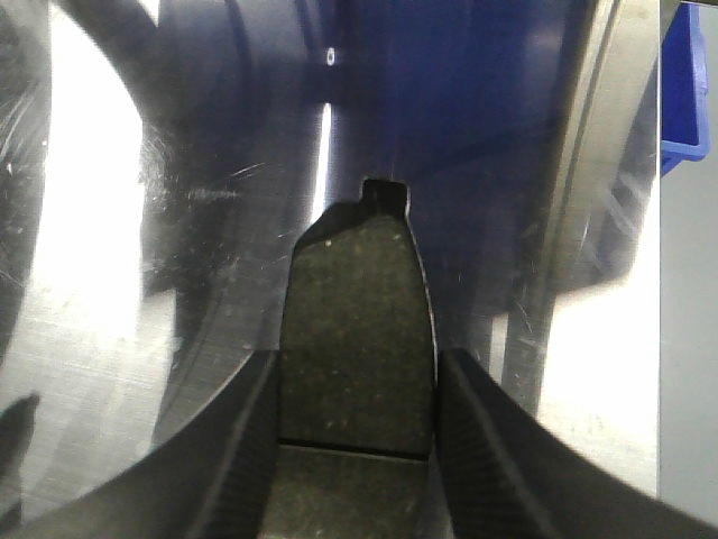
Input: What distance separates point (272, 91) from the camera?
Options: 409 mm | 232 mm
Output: 409 mm
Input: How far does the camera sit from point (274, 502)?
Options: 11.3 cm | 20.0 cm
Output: 11.3 cm
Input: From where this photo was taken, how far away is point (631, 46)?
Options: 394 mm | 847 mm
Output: 394 mm
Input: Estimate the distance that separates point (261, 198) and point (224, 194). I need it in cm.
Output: 2.6 cm
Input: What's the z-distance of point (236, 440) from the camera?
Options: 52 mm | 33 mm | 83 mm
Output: 83 mm
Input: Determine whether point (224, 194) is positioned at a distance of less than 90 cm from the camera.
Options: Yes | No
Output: Yes
